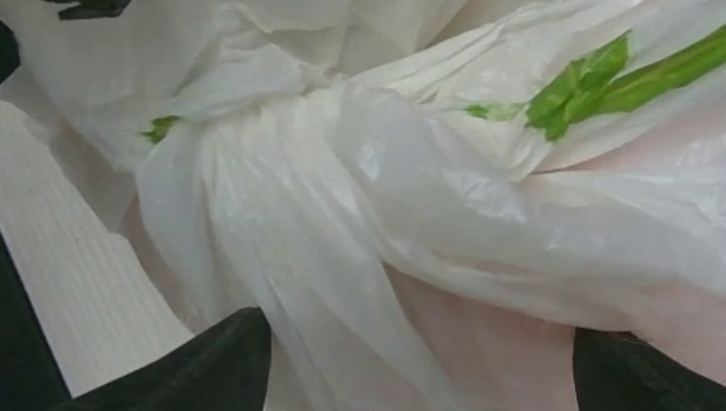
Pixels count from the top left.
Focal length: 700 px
Distance from camera to point [420, 341]: does it exceed 70 mm? (yes/no)
yes

200 mm — is point [575, 225] closer than that to the camera? (yes/no)
yes

Along the viewing direction, how far away is point [87, 230]?
258 mm

Tell me how far it is between point [238, 56] and point [476, 363].
77 mm

Give me the depth of point [101, 23].
134 mm

How far does the camera sit from point [476, 363]?
142 mm

Find the real distance, not the image one, between point [420, 341] and point [101, 23].
83 mm

Find the depth of point [270, 339].
144 mm

